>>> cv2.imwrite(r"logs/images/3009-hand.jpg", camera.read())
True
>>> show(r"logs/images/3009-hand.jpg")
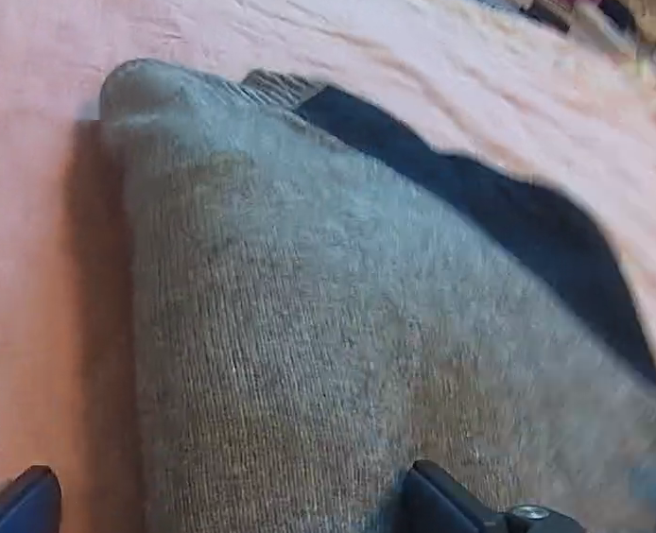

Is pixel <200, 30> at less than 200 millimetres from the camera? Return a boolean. False
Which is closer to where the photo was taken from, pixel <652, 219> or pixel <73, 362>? Pixel <73, 362>
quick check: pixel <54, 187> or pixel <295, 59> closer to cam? Pixel <54, 187>
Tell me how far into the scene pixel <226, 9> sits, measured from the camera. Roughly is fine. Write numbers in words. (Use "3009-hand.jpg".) Three hundred ninety-seven millimetres
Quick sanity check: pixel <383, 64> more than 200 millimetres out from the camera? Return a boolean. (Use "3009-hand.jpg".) True
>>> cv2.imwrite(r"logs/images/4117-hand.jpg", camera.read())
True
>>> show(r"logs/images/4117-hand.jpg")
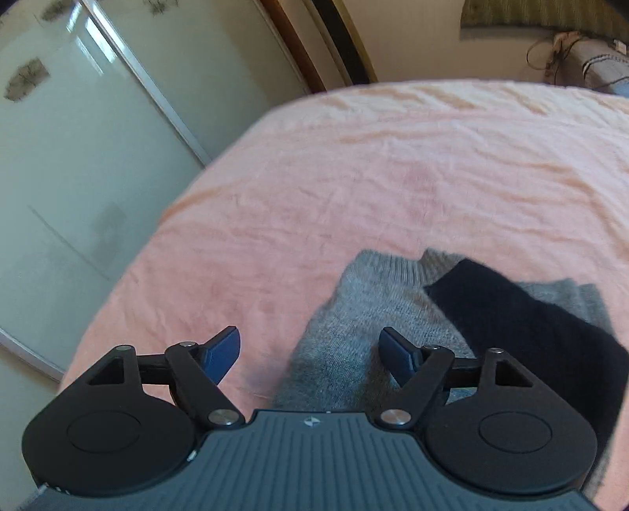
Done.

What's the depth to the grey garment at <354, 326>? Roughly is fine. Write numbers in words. One hundred seventy-two millimetres
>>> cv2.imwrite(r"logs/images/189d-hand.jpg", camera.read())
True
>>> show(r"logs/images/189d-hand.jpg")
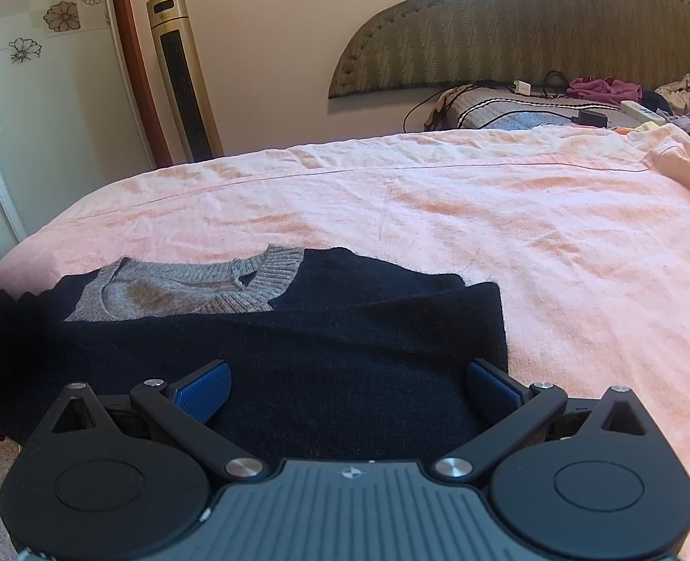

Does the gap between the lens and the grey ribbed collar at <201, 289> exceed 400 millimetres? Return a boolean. False
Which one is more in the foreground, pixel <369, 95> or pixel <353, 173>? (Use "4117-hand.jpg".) Pixel <353, 173>
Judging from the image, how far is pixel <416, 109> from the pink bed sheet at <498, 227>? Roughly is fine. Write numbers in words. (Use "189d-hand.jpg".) One thousand fifty-nine millimetres
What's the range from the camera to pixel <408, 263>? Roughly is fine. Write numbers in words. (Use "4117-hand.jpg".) One hundred ninety-seven millimetres
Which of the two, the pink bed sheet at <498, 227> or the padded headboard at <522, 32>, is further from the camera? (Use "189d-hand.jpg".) The padded headboard
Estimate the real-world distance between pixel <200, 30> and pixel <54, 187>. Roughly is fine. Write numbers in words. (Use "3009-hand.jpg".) One hundred seventy-five millimetres
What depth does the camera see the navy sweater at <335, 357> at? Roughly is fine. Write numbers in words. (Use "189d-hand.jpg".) One hundred fifty-two millimetres
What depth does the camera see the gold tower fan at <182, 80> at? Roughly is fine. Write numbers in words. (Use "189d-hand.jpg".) Nine hundred twenty-two millimetres
